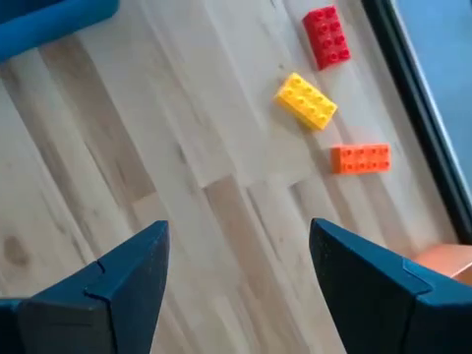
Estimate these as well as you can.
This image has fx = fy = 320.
Q: How should I move, left or right, to get my gripper in line with the orange brick located at (358, 158)?
A: Right.
Q: Move the end effector until it points at the yellow brick located at (299, 97) — how far in each direction, sideways and vertical in mm?
A: Roughly 83 mm to the right and 15 mm up.
Q: Distance and direction, both horizontal and vertical, from the gripper's aim to the red block located at (321, 21) in mm?
A: 110 mm to the right and 96 mm up.
Q: Along the tool's pointing axis, how far past the tip is the red block located at (321, 21) in mm?
A: I'd say 301 mm.
Q: how far till the fingertips are even with the orange brick located at (358, 158)
Measure in mm.
A: 255 mm more.
